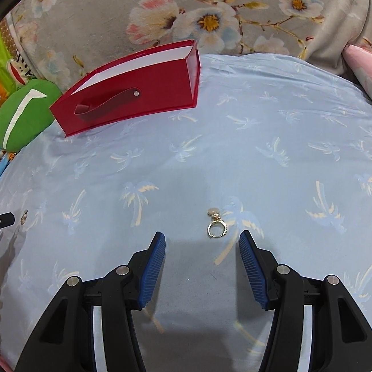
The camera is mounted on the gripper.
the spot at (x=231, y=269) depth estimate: 112 mm
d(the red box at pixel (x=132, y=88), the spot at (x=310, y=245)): 325 mm
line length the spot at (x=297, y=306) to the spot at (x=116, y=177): 208 mm
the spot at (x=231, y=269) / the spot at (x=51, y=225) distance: 212 mm
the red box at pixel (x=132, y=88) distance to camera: 264 mm
